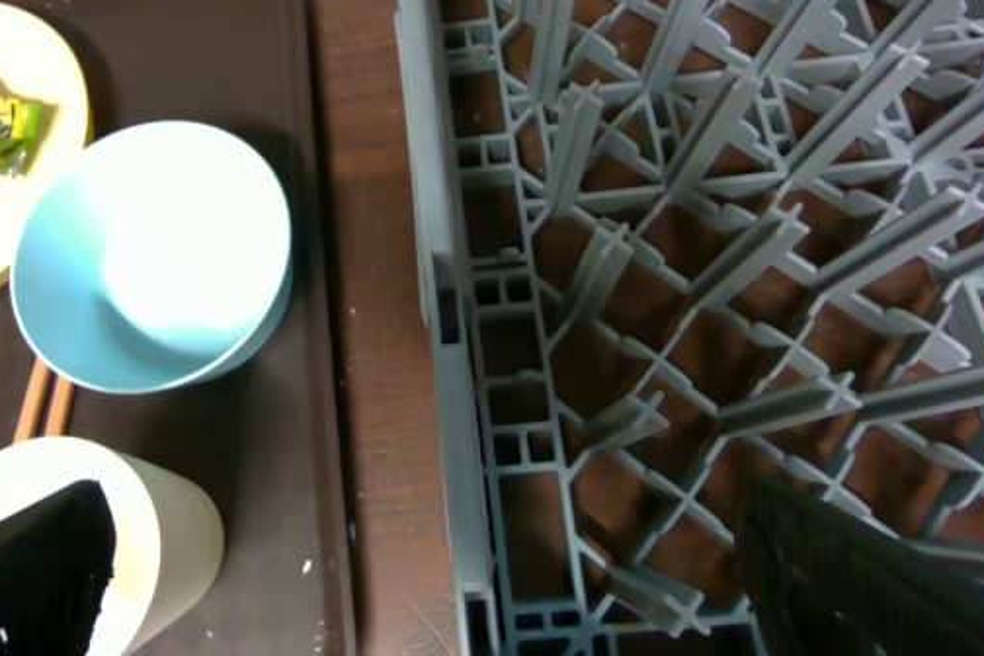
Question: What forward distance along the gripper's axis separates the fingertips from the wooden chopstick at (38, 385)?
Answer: To be level with the wooden chopstick at (38, 385), the gripper must still advance 17.4 centimetres.

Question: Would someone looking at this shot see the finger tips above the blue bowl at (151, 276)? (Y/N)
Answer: N.

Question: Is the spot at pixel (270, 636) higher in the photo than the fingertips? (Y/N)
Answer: N.

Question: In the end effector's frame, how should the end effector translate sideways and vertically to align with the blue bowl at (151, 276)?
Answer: Aligning the claw with the blue bowl at (151, 276) in gripper coordinates takes 12.4 centimetres to the left and 4.2 centimetres down.

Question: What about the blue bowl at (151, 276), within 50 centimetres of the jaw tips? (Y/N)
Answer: Y.

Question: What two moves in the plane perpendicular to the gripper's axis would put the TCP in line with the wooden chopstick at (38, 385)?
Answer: The alignment correction needed for the wooden chopstick at (38, 385) in the gripper's own frame is 17.3 centimetres to the left and 8.4 centimetres down.

